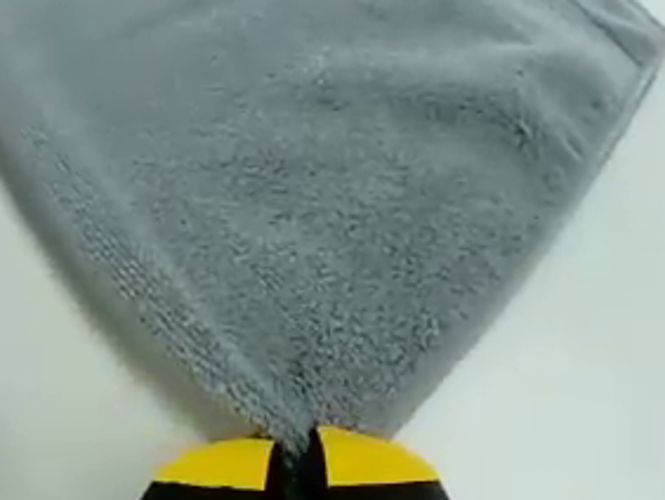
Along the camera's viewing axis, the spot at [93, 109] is 6.1 in out.
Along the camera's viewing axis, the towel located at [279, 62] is 7.0 in out.
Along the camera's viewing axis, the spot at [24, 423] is 4.4 in out.
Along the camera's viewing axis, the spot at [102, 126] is 6.1 in out.
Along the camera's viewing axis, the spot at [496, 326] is 5.9 in out.
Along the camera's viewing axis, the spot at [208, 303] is 5.2 in out.
